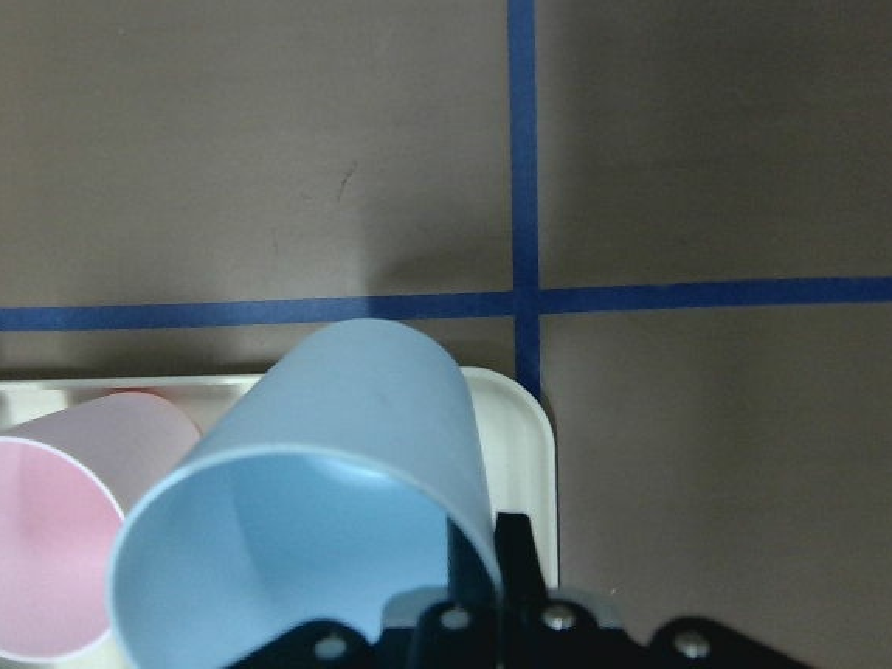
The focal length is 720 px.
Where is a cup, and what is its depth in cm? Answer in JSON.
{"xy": [306, 513], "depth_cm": 20.1}
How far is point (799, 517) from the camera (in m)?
0.310
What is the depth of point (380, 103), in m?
0.294
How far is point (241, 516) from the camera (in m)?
0.186
